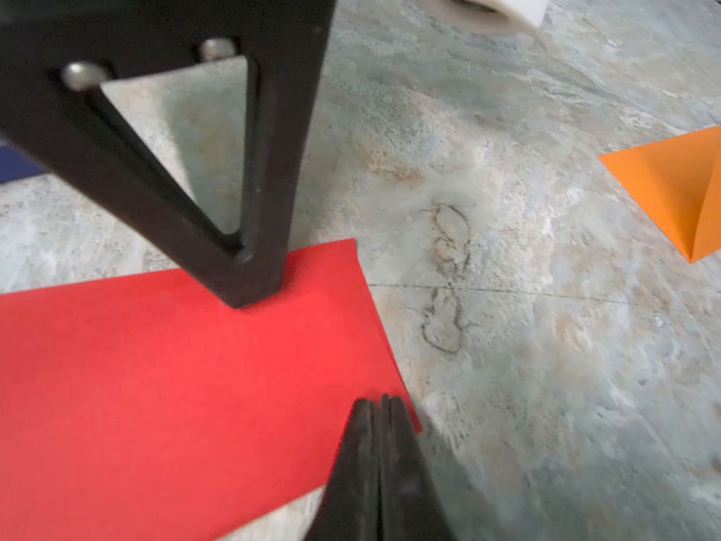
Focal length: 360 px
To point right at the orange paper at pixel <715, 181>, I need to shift 137 mm right and 36 mm up.
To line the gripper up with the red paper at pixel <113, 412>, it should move 65 mm left and 8 mm up.
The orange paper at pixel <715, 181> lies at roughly 145 mm from the camera.
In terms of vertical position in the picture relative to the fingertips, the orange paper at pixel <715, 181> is further up.
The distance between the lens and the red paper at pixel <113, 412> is 90 mm.
